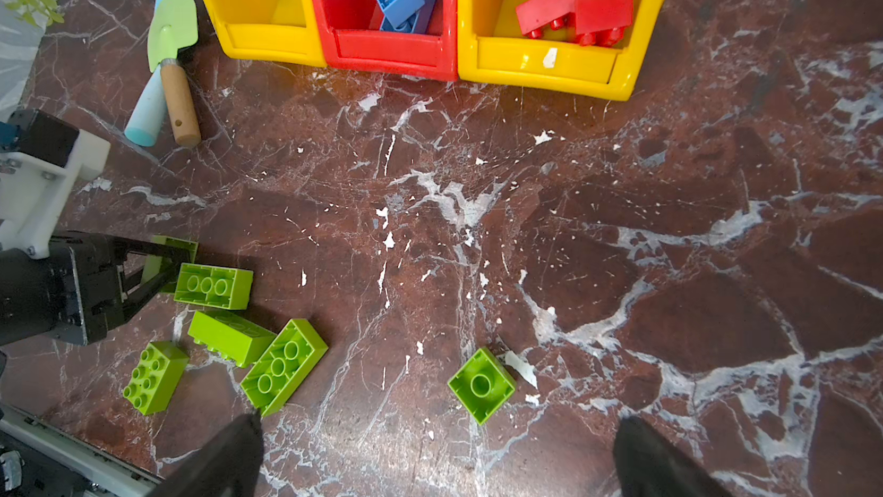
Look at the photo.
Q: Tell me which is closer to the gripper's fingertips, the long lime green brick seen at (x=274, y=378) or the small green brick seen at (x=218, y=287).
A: The long lime green brick.
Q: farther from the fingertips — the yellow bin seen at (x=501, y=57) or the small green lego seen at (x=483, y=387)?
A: The yellow bin.
